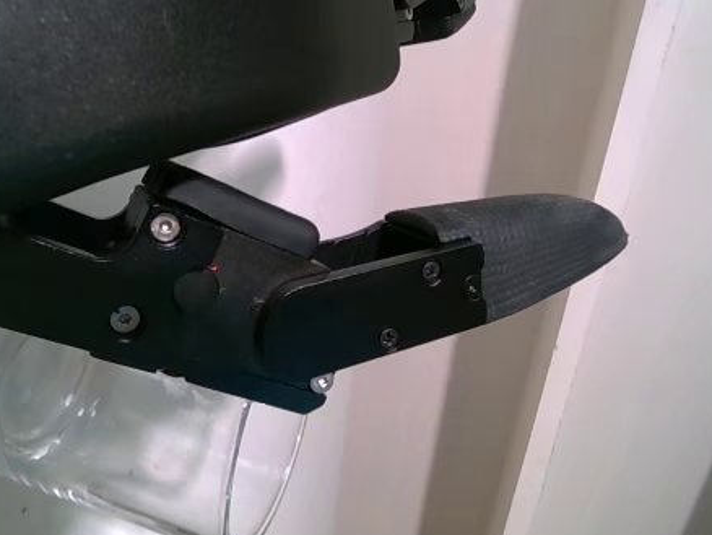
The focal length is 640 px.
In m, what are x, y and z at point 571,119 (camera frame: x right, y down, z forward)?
(0.178, -0.122, 0.521)

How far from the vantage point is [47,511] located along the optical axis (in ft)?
0.671

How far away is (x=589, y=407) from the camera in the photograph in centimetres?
63.9

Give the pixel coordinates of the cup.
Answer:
(117, 441)

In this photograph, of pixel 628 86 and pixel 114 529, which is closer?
pixel 114 529

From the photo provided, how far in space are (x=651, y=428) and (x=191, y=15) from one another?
67.6 centimetres

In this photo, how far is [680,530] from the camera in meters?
0.695

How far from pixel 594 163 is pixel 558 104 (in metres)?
0.060

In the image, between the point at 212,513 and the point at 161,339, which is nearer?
the point at 161,339

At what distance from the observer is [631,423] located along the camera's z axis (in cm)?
64.2

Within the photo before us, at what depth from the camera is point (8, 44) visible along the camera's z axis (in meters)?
0.058

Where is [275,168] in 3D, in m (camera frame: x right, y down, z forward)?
(-0.043, -0.053, 0.336)

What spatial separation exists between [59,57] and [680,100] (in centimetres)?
53.8

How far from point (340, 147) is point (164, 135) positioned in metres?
0.367

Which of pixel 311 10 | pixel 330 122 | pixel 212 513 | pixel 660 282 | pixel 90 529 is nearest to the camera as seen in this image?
pixel 311 10

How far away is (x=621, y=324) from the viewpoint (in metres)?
0.599

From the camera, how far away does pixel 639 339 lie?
1.978 feet

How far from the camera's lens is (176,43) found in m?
0.067
